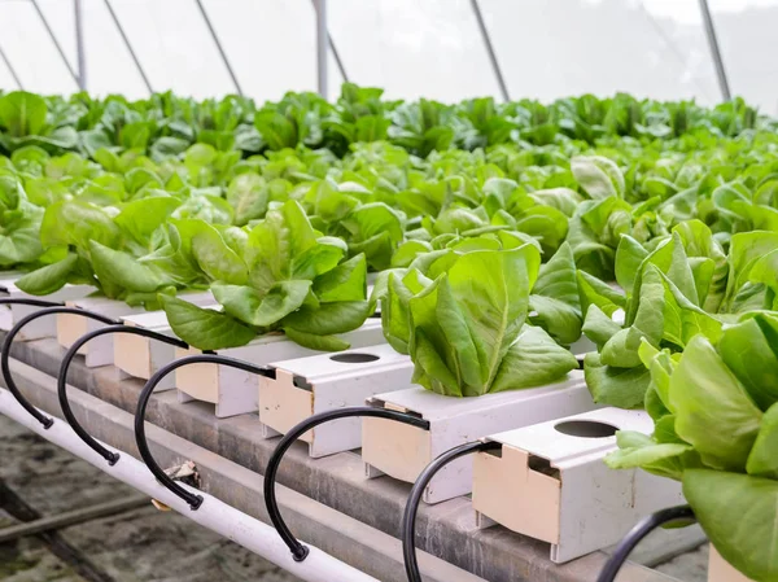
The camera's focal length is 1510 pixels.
Need depth of the round planting hole located at [586, 429] from the camera. (Unit: m) Use a full sentence. -> Looking through the camera, the round planting hole located at [586, 429] is about 1.24 m away.
Depth-wise, which is further back, the surface at [516, 373] or the lettuce plant located at [272, 284]? Use a full sentence. -> Between the lettuce plant located at [272, 284] and the surface at [516, 373], the one that lies farther from the camera is the lettuce plant located at [272, 284].
What's the depth of the surface at [221, 248] in this frame? (Unit: m) Use a full sentence. -> The estimated depth of the surface at [221, 248] from the camera is 1.56 m.
Checking: how far is the surface at [450, 384] from my camera right now? (Unit: m) Use a full sentence. -> The surface at [450, 384] has a depth from the camera of 1.29 m.
Report the depth value at the surface at [244, 274]. (Unit: m) Use a full sentence. -> In this image, the depth of the surface at [244, 274] is roughly 1.57 m.
The lettuce plant located at [272, 284] and the round planting hole located at [586, 429]: distance? (Unit: m) Reply in plain English. -> Straight-line distance, the lettuce plant located at [272, 284] to the round planting hole located at [586, 429]: 0.43 m.
